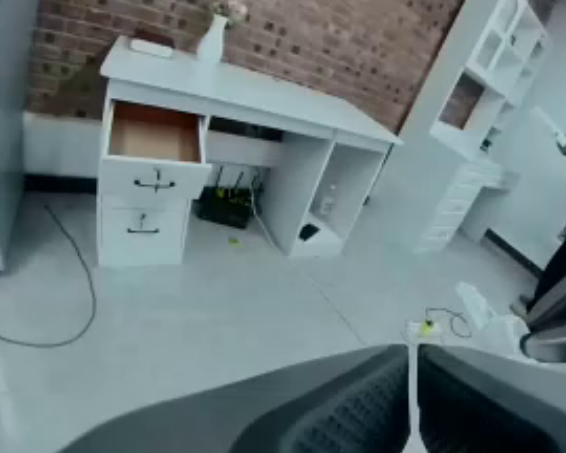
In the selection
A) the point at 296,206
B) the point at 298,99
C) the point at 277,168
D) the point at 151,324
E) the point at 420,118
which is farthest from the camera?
the point at 420,118

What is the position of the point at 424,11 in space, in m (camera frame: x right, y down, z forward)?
(0.854, -1.490, 1.724)

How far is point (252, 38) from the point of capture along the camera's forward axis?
1571mm

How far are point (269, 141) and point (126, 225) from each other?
876mm

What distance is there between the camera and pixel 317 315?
4.945ft

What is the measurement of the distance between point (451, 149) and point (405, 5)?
1042mm

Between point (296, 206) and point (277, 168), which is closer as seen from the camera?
point (296, 206)

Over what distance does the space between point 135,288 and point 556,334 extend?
1449mm

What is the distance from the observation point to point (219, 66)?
4.884 feet

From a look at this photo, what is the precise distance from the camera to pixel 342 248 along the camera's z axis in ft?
6.63

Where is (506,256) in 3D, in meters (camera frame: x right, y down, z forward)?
(2.152, 0.364, 2.597)

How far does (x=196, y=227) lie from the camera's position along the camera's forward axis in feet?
5.90

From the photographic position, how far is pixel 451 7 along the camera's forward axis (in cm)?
174.3

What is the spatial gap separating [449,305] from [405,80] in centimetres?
164.5

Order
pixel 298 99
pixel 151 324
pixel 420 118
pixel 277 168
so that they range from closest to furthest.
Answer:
pixel 151 324 < pixel 298 99 < pixel 277 168 < pixel 420 118

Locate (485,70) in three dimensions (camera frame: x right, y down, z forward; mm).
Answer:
(1399, -1168, 1803)

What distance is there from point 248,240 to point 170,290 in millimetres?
551

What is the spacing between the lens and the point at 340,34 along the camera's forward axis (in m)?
1.70

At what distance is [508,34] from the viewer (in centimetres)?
163.7

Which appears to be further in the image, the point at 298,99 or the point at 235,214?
the point at 235,214

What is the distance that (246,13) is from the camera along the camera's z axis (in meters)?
1.35

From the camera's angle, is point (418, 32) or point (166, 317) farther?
point (418, 32)

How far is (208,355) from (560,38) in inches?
150.76
